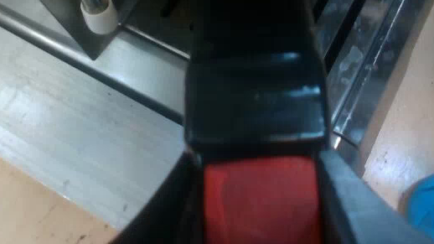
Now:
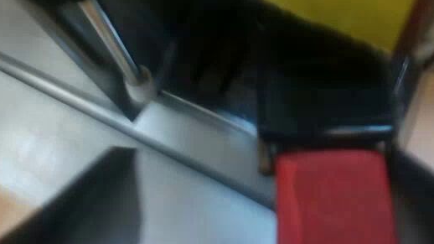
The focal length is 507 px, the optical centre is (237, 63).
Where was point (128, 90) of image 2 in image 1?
[86, 19]
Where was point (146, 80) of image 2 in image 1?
[105, 8]
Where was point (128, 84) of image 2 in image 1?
[85, 11]
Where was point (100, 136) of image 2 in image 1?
[56, 74]
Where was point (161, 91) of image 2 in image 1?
[125, 27]
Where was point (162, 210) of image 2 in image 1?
[121, 156]
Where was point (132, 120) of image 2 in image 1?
[93, 58]
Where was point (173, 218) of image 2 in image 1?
[133, 164]
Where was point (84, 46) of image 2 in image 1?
out of view
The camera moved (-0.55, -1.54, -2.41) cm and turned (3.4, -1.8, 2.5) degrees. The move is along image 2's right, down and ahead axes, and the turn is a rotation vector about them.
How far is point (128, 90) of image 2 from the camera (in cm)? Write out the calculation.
Same point in image 1: (86, 19)
Lens distortion: small
Without the rotation = (86, 19) rotated by (-3.4, 1.8, -2.5) degrees = (103, 56)
Disparity in y = 56 − 90 = -34 px
Pixels from centre = 56 − 63 = -7 px
Depth = (focal length × move down − pixels from centre × move ahead) / disparity = (507 × (-1.54) − (-7) × (-2.41)) / (-34) = (-780.78 − 16.87) / (-34) = -797.65 / (-34) = 23.5 cm
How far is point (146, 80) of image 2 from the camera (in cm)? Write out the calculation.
Same point in image 1: (105, 8)
Lens distortion: small
Without the rotation = (105, 8) rotated by (-3.4, 1.8, -2.5) degrees = (121, 44)
Disparity in y = 44 − 80 = -36 px
Pixels from centre = 44 − 63 = -19 px
Depth = (focal length × move down − pixels from centre × move ahead) / disparity = (507 × (-1.54) − (-19) × (-2.41)) / (-36) = (-780.78 − 45.79) / (-36) = -826.57 / (-36) = 23.0 cm
